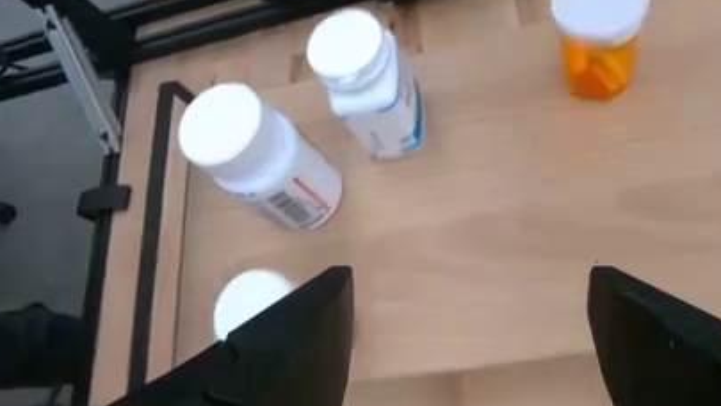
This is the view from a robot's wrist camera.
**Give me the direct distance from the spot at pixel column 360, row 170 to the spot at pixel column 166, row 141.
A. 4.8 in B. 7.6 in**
A.

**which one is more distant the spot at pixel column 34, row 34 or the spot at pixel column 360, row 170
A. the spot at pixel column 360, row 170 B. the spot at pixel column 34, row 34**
B.

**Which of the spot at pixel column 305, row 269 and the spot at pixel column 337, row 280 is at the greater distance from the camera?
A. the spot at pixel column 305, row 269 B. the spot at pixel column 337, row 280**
A.

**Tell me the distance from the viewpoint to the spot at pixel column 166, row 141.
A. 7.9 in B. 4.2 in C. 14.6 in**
C.

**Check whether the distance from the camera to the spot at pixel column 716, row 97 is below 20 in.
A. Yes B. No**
A.

